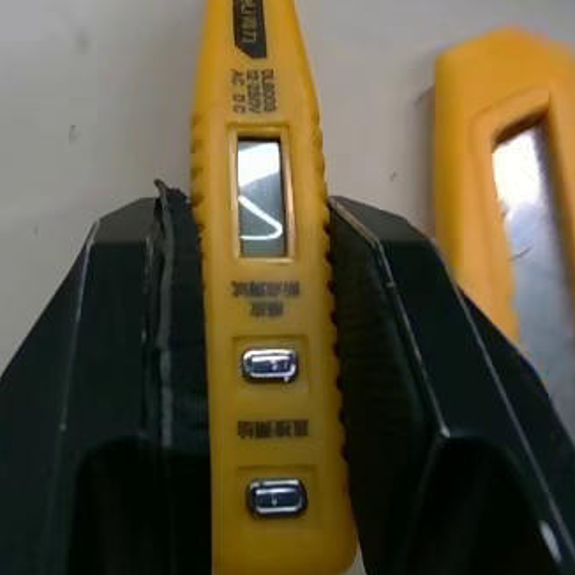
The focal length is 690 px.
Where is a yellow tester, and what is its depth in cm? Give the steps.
Pixel: (258, 193)
Edge pixels: (193, 204), (325, 196)
Size in the image = √((325 - 193)² + (204 - 196)²) = 132 px
Physical size ≈ 1.7 cm
Depth = focal length · physical size / size in the image = 690 · 1.7 / 132 = 8.9 cm
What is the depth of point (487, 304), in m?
0.093
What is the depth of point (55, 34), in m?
0.114
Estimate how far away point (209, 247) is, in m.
0.083
